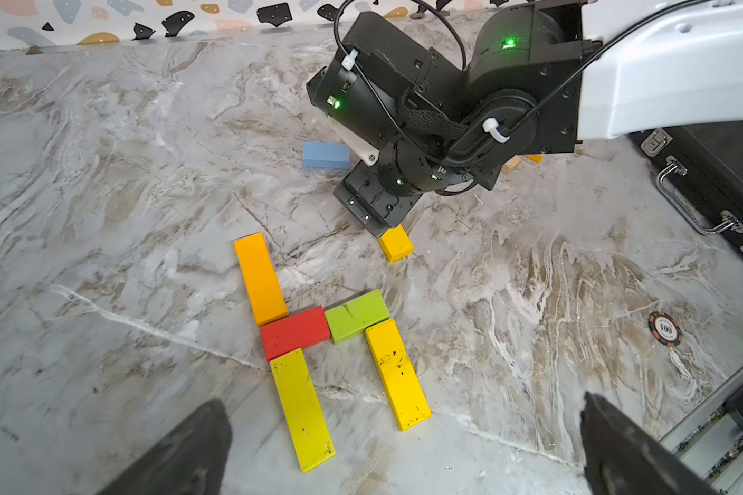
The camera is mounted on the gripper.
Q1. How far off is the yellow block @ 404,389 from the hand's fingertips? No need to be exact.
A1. 251 millimeters

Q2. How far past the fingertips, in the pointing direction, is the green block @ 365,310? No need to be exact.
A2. 216 millimeters

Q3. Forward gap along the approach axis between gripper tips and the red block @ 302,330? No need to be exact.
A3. 192 millimeters

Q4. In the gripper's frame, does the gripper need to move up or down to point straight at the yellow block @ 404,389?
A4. down

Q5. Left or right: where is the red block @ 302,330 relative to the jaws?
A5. left

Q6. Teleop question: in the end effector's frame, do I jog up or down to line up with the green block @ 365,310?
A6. down

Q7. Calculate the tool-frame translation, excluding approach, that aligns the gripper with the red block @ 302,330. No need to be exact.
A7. 95 millimeters to the left, then 155 millimeters down

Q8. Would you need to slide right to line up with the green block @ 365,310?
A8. no

